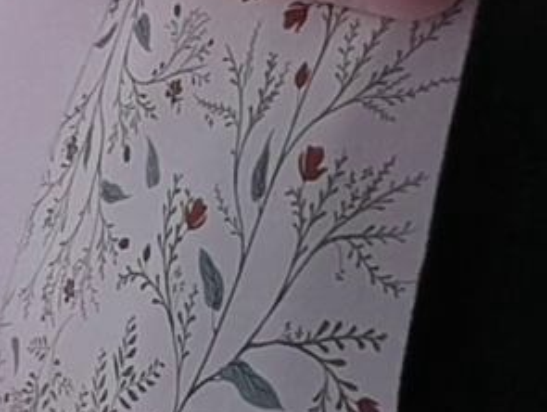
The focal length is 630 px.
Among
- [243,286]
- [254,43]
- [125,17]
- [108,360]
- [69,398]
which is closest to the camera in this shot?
[243,286]

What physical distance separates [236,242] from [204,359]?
0.187 ft

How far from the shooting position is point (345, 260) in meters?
0.244

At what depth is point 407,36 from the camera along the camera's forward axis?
24.1 centimetres

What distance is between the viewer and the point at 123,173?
36.1 cm

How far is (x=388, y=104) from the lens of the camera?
242mm

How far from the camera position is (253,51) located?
0.990ft

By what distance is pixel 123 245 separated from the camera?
34.9cm

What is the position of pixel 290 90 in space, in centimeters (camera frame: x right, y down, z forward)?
(0.7, -5.1, 28.0)

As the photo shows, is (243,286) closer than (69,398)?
Yes

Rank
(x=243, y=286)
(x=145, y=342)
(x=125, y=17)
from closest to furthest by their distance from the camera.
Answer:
(x=243, y=286), (x=145, y=342), (x=125, y=17)

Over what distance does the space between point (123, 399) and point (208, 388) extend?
0.073 m

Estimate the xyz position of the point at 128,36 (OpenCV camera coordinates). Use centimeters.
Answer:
(-9.4, -10.6, 38.7)

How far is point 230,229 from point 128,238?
0.273 ft

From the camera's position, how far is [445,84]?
0.225 metres

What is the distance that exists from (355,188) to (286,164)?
0.040 meters

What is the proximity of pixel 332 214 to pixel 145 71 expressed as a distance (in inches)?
6.75

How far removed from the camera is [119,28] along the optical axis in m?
0.398

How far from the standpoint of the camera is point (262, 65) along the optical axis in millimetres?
295

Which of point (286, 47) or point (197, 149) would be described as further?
point (197, 149)

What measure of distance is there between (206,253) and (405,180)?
0.363 feet

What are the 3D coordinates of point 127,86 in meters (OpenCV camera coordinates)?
(-0.090, -0.072, 0.376)

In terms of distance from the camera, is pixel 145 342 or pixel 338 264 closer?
pixel 338 264
